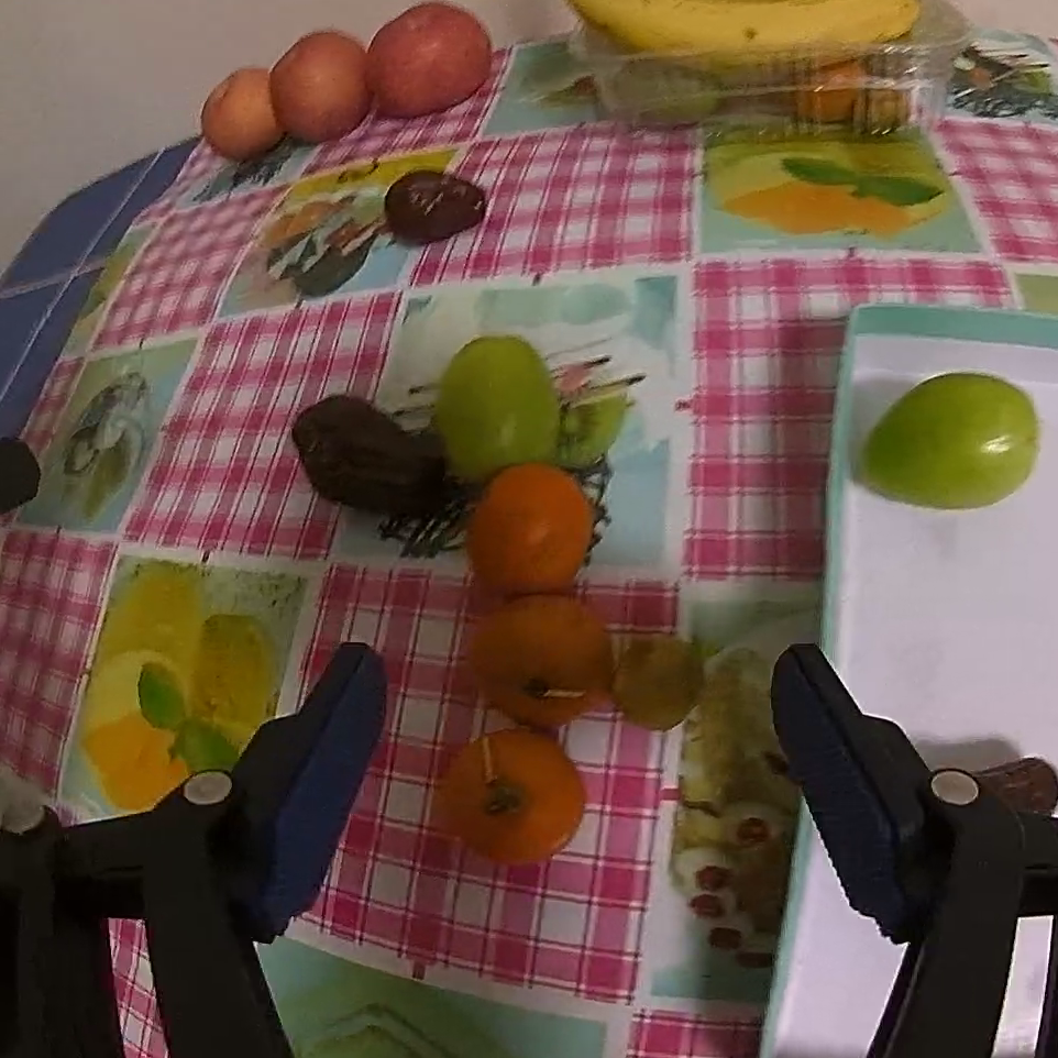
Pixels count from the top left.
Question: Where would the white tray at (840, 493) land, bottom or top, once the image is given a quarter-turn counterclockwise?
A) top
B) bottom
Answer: A) top

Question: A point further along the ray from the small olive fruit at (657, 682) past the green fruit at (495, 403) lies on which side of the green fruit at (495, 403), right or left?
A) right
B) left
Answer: B) left

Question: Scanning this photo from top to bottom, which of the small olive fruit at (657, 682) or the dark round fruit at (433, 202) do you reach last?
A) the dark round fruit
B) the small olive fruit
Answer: B) the small olive fruit

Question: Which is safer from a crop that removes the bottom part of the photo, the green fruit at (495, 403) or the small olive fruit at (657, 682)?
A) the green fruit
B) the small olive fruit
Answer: A) the green fruit

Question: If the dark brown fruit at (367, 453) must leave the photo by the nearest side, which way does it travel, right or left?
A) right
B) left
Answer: B) left

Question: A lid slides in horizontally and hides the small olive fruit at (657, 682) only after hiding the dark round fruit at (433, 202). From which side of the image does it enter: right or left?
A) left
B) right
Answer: A) left

